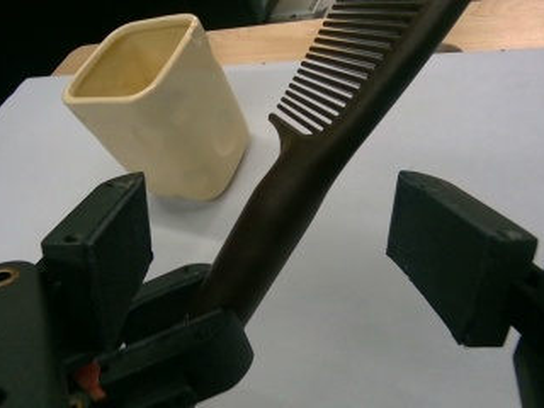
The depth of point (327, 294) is 22.1 cm.
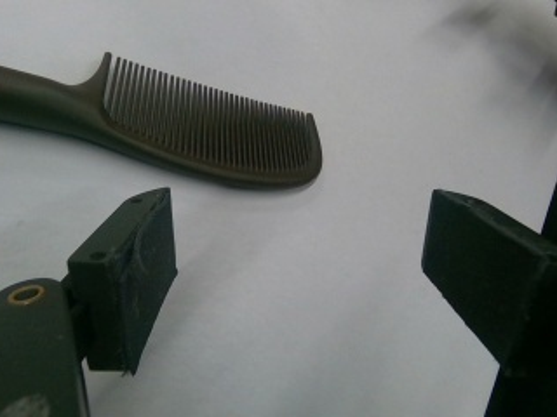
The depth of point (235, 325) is 14.2 cm.
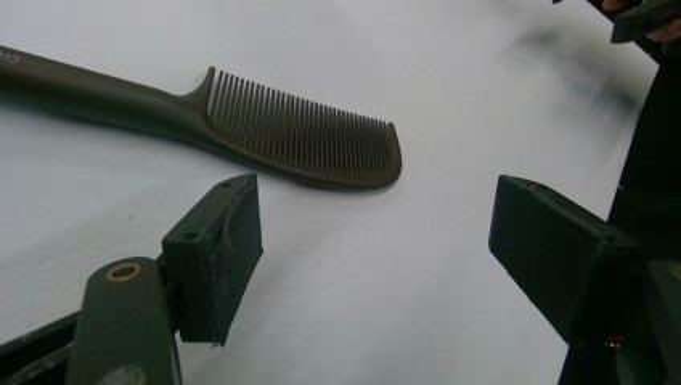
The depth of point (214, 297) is 7.0 cm.
